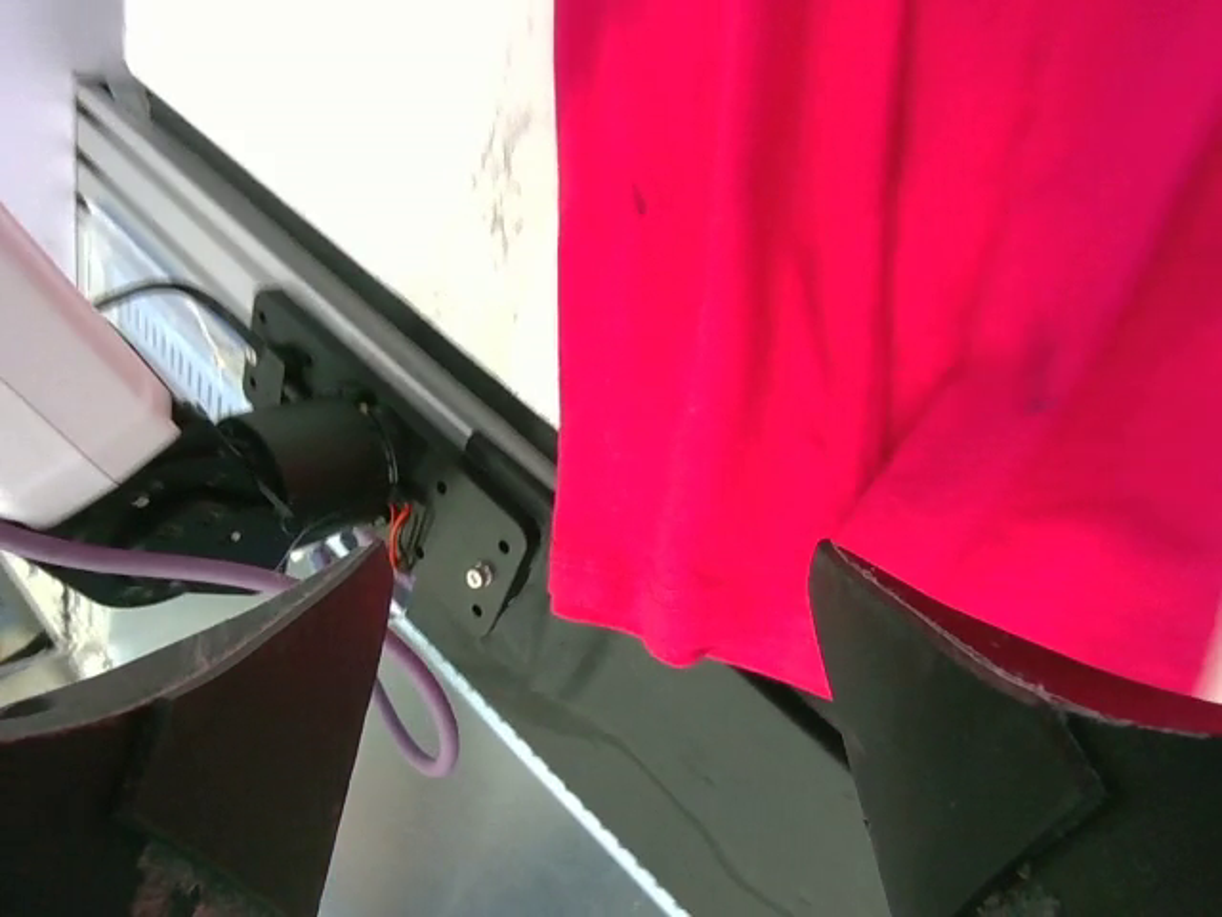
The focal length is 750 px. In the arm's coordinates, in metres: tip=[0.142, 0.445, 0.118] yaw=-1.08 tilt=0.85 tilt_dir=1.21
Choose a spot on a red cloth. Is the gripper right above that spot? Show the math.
Red cloth: pixel (892, 249)
Spot straight below the gripper: (800, 455)
Offset right in the image ≈ 0.024 m
Offset up in the image ≈ 0.061 m
Image right, in the arm's axes = (cos(yaw), sin(yaw)) = (cos(-1.08), sin(-1.08)) = (0.471, -0.882)
Image up, in the arm's axes = (-sin(yaw), cos(yaw)) = (0.882, 0.471)
Move = offset right · image right + offset up · image up = 0.024 · (0.471, -0.882) + 0.061 · (0.882, 0.471) = (0.065, 0.008) m
New position = tip + move = (0.142, 0.445) + (0.065, 0.008) = (0.207, 0.453) m
Length of the move = √(0.065² + 0.008²) = 0.065 m
Lined up (within 0.02 m)? 0.065 ≥ 0.02, so no
